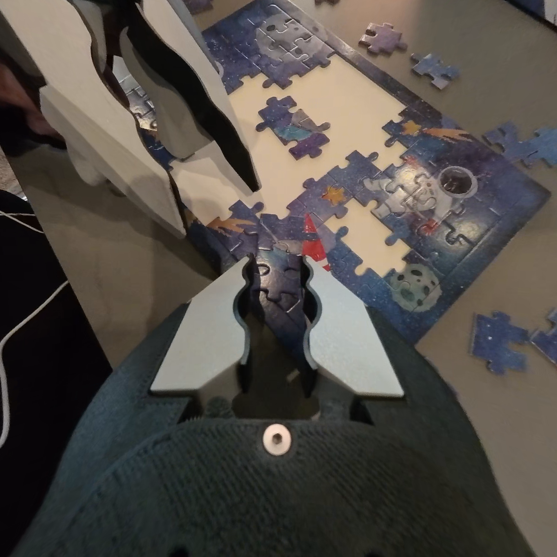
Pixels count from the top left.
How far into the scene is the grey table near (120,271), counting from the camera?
15.7 cm
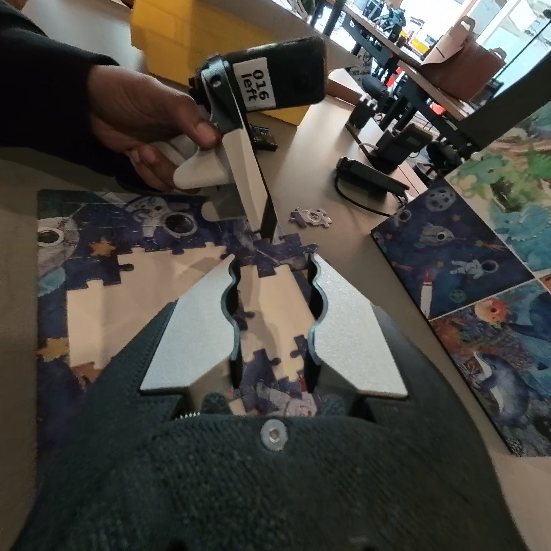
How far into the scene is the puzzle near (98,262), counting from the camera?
17.8 cm
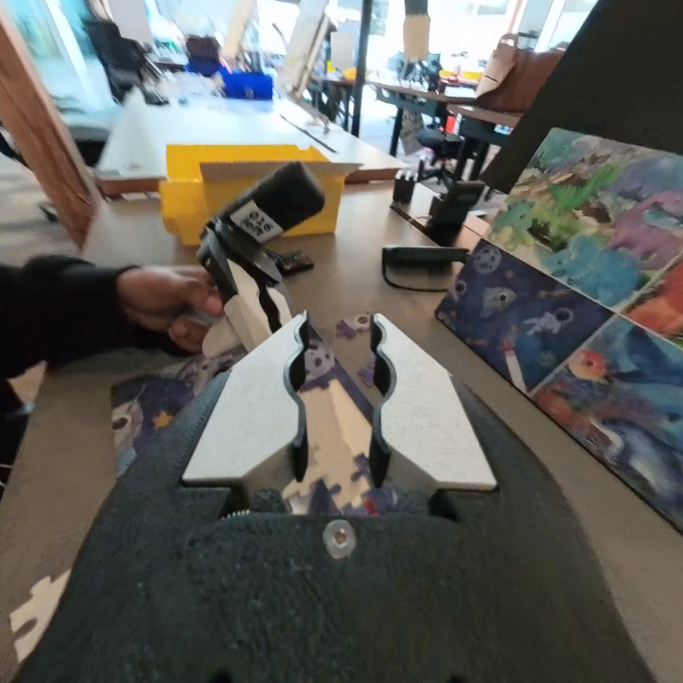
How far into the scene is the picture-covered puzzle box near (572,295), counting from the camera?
26.8 cm
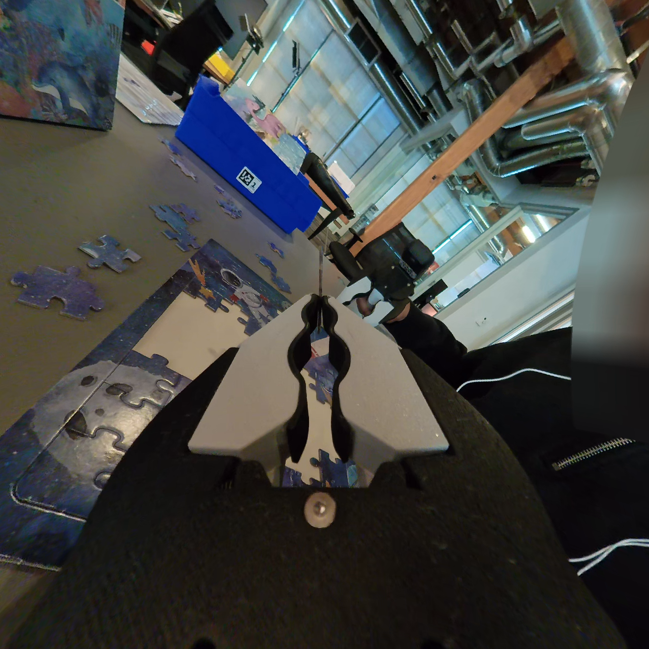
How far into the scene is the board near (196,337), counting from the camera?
20.7 cm
